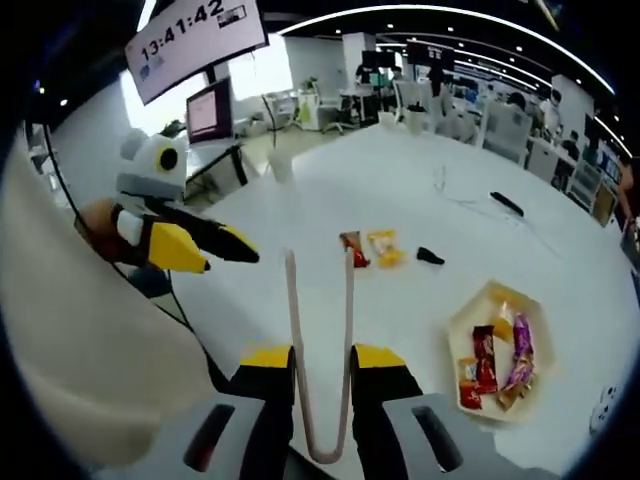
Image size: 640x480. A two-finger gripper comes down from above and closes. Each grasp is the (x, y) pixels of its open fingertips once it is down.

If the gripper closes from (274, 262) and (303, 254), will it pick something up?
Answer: Yes

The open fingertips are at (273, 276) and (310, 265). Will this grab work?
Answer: Yes

